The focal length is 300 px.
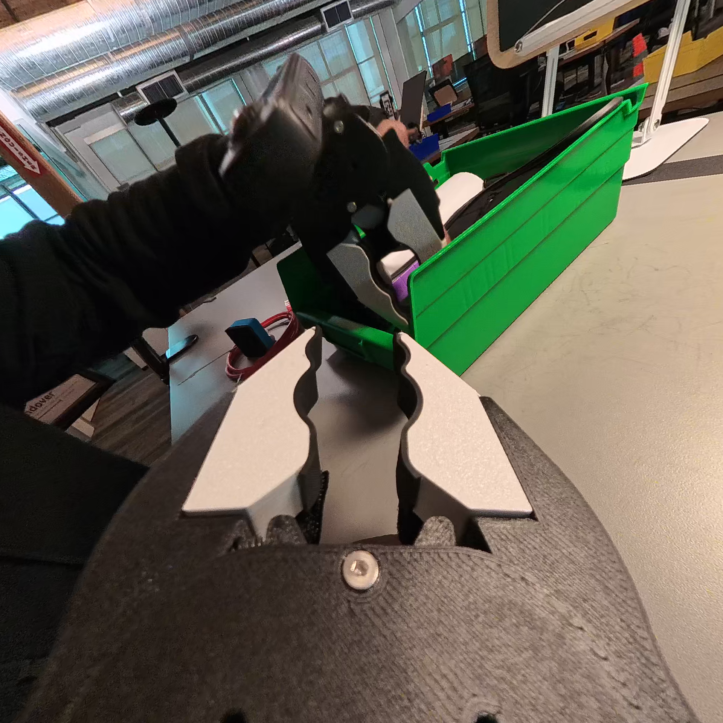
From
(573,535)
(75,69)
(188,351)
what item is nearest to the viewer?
(573,535)

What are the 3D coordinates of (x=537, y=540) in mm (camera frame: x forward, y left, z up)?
(60, -35, -35)

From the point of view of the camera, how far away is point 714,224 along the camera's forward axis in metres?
0.239

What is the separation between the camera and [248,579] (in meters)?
0.049

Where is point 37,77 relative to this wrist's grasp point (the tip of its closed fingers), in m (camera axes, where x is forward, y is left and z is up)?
(2.999, 3.365, 2.942)

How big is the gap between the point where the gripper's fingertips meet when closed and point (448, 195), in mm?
279

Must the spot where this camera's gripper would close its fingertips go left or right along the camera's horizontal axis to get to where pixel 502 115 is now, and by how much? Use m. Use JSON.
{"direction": "right", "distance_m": 1.482}

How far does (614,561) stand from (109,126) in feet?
23.798

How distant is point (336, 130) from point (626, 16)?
197.14 inches

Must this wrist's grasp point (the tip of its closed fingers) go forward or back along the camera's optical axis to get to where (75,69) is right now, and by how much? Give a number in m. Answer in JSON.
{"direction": "forward", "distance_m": 3.395}

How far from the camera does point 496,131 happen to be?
338.1 centimetres

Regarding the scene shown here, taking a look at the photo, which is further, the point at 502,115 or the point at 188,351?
the point at 502,115

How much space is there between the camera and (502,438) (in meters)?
0.082

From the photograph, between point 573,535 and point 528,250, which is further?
point 528,250

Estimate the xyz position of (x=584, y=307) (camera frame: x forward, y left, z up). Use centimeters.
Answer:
(23.3, -17.1, 4.1)

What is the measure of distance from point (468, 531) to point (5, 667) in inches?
10.93

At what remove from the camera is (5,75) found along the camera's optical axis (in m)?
2.974

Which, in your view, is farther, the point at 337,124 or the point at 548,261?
the point at 548,261

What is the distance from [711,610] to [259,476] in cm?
15.9

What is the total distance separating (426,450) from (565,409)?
0.477ft

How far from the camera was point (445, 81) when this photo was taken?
164.09 inches

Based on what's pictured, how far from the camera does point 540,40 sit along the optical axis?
0.416m

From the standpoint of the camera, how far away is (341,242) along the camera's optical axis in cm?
21.5

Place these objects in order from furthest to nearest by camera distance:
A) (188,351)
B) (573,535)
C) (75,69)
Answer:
(75,69) > (188,351) > (573,535)

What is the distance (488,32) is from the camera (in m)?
0.475

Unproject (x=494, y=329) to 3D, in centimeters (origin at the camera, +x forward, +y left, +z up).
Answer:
(23.6, -10.3, 2.5)

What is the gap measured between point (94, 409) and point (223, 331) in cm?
376.8
